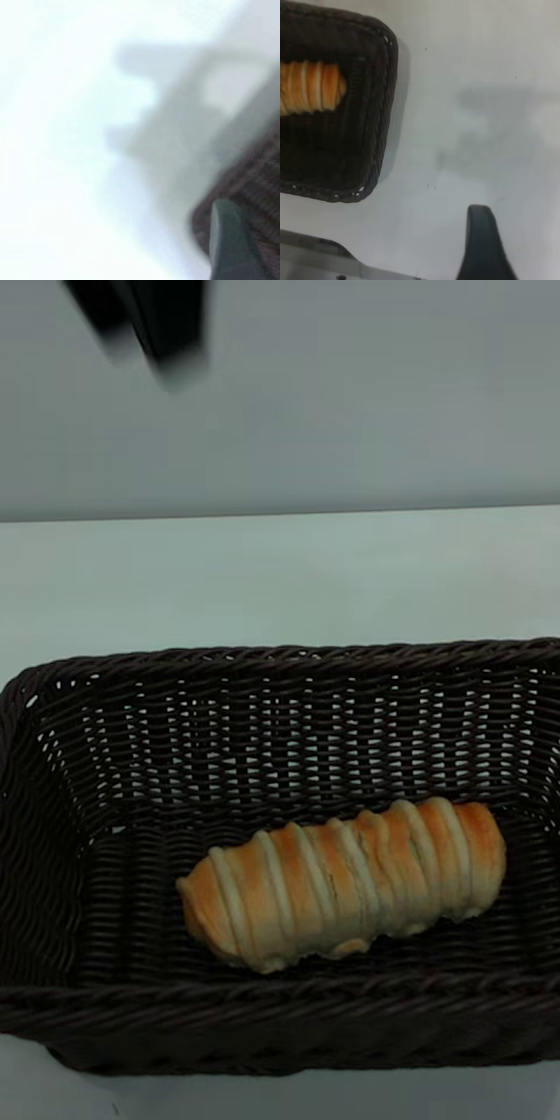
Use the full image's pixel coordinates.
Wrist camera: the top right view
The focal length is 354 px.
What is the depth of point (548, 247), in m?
0.471
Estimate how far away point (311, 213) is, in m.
0.491
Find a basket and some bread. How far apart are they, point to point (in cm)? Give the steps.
Basket: at (378, 117), depth ≈ 37.2 cm
Bread: at (287, 89), depth ≈ 41.6 cm
Gap across the image ≈ 11.6 cm
Depth gap = 41.6 − 37.2 = 4.4 cm
Total distance = √(gap across the image² + depth gap²) = √(11.6² + 4.4²) = 12.4 cm
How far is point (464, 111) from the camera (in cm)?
46.3
